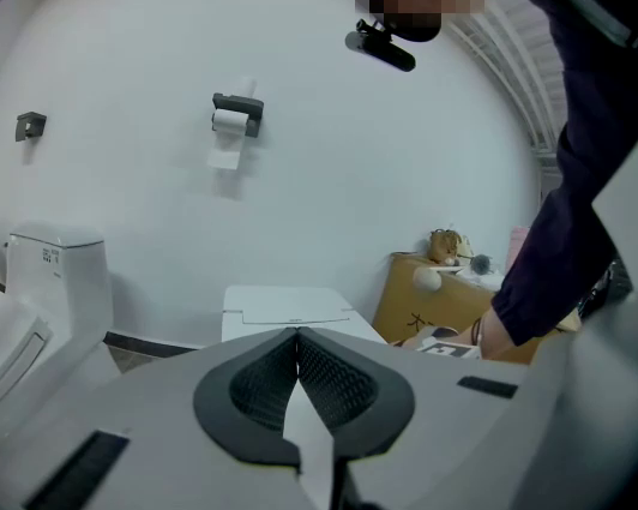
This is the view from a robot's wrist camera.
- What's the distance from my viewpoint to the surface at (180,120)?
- 42.2 centimeters
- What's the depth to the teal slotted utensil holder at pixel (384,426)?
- This photo doesn't show any teal slotted utensil holder.
